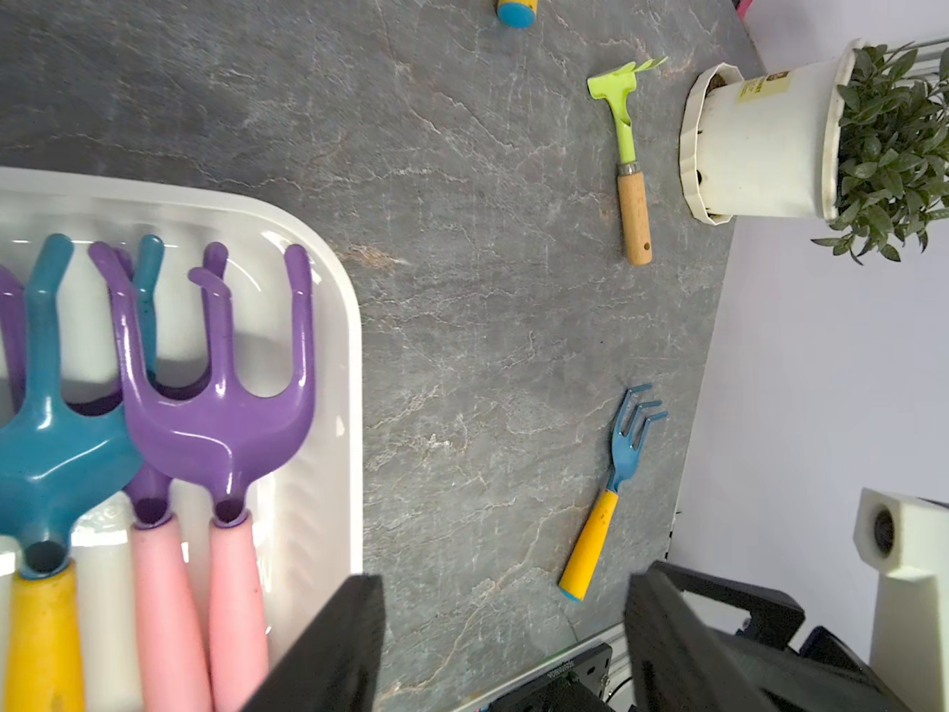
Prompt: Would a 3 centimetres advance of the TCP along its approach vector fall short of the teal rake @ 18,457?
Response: Yes

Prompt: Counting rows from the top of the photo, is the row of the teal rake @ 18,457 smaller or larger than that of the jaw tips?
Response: Smaller

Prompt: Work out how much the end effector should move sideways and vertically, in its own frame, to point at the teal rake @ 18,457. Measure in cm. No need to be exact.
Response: 17 centimetres to the left / 2 centimetres down

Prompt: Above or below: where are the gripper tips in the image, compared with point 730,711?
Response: Above

